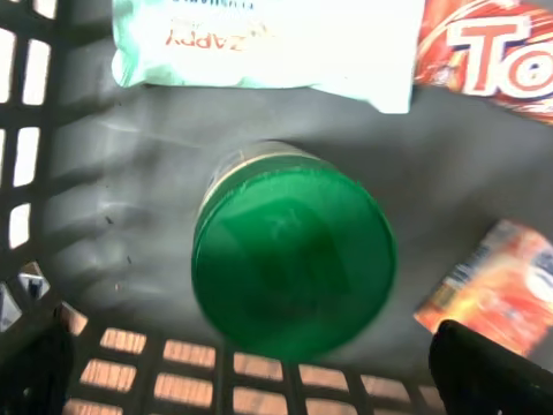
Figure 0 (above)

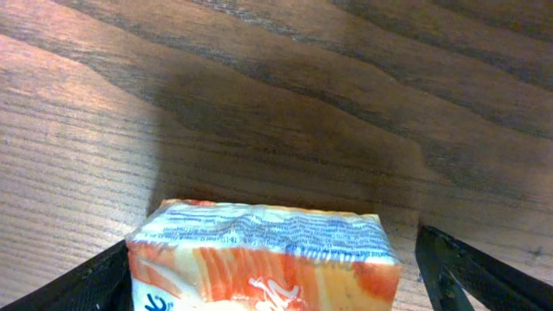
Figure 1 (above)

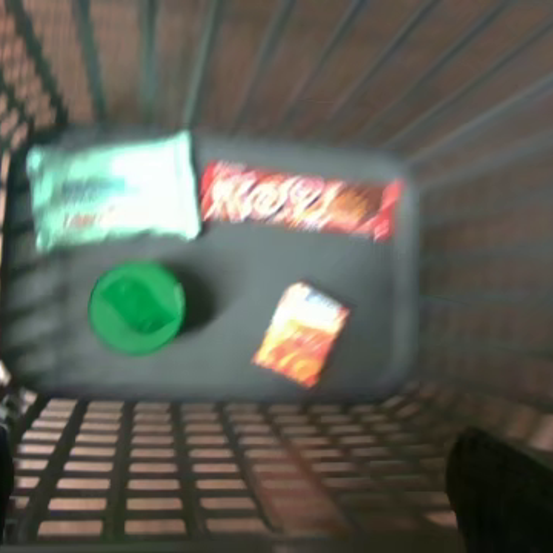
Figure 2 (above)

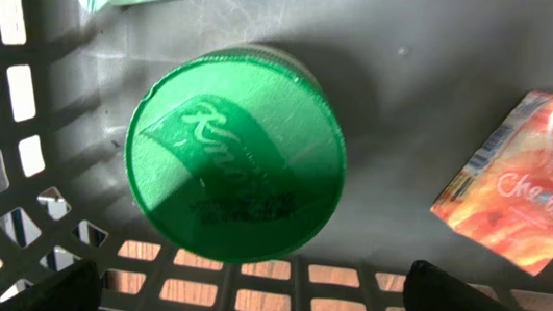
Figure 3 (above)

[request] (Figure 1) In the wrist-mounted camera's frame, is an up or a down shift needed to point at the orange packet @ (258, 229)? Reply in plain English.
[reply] Up, as the camera sees it.
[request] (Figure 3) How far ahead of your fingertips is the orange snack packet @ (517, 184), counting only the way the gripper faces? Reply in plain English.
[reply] Roughly 2.4 in.
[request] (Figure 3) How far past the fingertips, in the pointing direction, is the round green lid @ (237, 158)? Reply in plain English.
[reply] 0.6 in in the pointing direction.
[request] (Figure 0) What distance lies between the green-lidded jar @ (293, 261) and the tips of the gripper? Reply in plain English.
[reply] 1.1 in in a straight line.
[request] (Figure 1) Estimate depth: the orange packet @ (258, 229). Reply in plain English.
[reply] 3.1 in, roughly.
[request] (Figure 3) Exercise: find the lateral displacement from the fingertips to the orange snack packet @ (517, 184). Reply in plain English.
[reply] Estimate: 4.8 in right.
